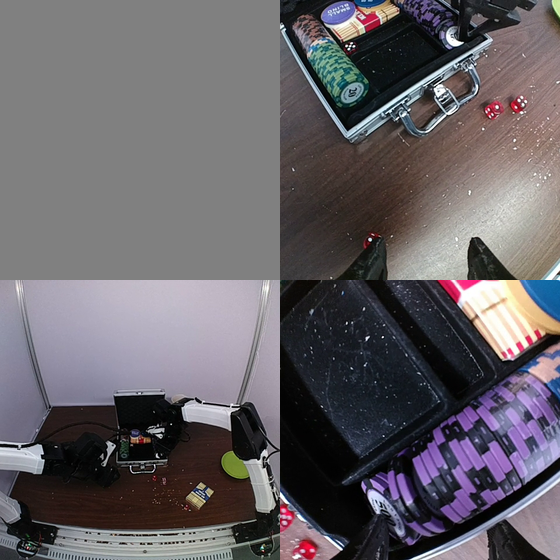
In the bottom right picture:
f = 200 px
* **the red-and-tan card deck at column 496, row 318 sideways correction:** right by 2.1 centimetres
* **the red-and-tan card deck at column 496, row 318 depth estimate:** 6.6 centimetres
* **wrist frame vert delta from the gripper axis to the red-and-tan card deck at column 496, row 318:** up by 9.5 centimetres
